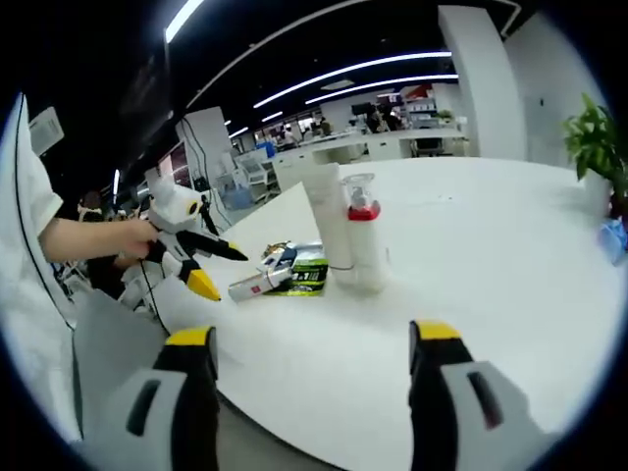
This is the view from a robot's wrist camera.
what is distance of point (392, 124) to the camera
10.5 feet
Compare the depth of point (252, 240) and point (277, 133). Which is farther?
Point (277, 133)
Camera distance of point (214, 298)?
0.7 feet
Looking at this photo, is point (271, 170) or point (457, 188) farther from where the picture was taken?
Point (271, 170)
